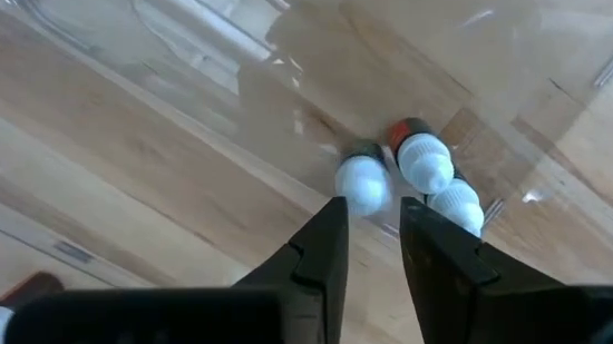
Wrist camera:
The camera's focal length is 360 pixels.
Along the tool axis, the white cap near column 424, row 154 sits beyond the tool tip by 0.017 m.
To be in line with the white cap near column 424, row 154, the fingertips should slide 0.017 m to the right.
